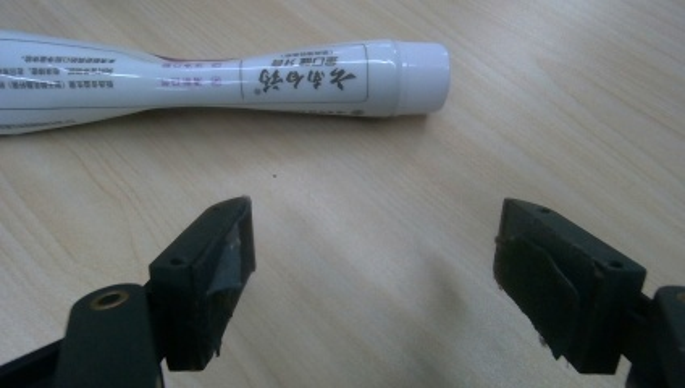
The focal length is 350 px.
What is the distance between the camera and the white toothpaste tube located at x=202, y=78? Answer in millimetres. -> About 119 mm from the camera.
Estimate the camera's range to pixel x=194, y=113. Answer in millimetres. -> The camera is 147 mm from pixel x=194, y=113.
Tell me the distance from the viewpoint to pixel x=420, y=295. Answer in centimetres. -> Close to 12.1 cm.
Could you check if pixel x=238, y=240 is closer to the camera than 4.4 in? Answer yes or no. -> yes
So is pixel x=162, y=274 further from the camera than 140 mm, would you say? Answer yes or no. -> no
